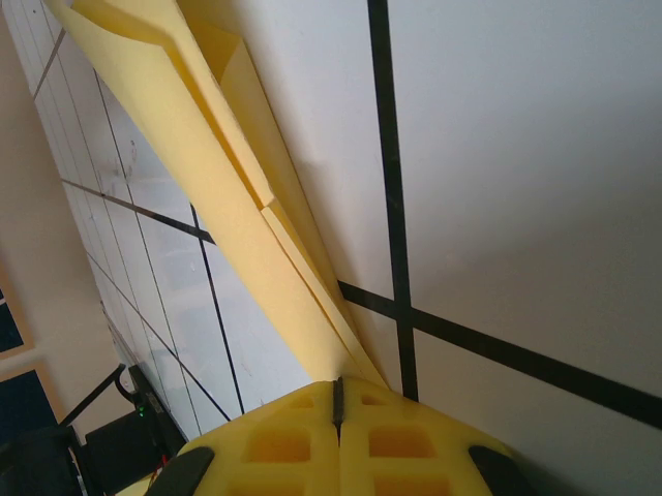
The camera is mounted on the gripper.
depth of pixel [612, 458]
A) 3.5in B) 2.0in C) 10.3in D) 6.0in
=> B
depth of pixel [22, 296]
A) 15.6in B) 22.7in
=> B
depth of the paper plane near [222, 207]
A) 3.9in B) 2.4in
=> A
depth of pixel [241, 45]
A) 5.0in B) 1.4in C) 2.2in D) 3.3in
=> D
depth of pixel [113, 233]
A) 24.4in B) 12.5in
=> B
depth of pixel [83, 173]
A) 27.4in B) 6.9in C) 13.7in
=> C
